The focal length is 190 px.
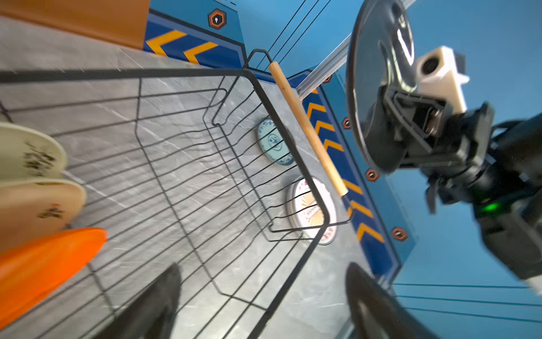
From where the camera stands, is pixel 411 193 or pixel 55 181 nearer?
pixel 55 181

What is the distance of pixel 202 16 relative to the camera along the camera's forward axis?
422 millimetres

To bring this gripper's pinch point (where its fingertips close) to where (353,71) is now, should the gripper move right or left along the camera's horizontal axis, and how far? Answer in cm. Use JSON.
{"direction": "right", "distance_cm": 7.1}

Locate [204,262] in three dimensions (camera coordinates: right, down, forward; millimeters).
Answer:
(-106, 159, 339)

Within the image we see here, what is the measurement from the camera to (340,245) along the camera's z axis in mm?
591

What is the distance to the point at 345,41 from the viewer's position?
2.146 feet

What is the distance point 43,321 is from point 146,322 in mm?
284

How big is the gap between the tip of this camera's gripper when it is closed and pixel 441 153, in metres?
0.218

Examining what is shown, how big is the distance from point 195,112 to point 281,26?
0.328m

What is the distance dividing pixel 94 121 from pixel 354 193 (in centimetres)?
76.5

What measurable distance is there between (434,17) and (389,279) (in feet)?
2.503

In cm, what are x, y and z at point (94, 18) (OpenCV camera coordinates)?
(-31.8, -25.9, 35.5)

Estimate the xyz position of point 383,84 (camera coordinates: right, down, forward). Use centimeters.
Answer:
(12.4, -7.9, 19.6)

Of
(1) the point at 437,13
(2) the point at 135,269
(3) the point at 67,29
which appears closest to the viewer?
(2) the point at 135,269

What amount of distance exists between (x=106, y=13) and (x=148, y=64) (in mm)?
95

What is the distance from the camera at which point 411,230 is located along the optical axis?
1.987ft

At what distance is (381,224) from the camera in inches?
26.22

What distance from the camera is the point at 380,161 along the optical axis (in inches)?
7.35

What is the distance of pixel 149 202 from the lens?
1.051 ft

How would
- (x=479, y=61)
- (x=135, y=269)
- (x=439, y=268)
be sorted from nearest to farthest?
(x=135, y=269) < (x=479, y=61) < (x=439, y=268)

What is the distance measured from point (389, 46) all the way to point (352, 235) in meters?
0.599

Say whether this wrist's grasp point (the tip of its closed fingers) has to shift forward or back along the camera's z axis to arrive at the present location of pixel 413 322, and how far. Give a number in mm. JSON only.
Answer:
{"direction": "back", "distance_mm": 34}

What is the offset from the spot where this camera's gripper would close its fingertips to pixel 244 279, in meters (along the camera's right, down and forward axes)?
(-0.038, 0.156, 0.278)

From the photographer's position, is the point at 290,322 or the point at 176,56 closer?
the point at 290,322

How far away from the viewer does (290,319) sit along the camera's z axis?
401mm

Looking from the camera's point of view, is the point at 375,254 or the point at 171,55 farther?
the point at 375,254

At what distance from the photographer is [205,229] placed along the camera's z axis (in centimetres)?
36.0
